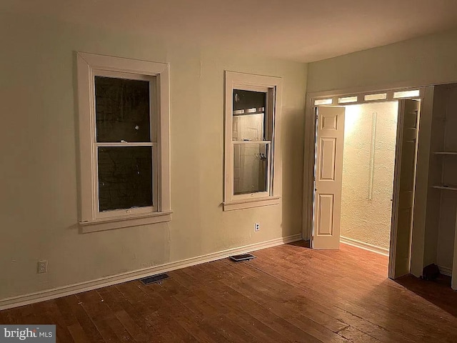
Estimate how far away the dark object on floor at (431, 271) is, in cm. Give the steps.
Endpoints: (422, 272), (440, 272)
Actual size ≈ 19.6 cm
Size in the image = 440 - 422 = 18 px
Focal length ≈ 360 px
Depth = focal length * actual size / size in the image = 360 * 19.6 / 18 = 392.0 cm
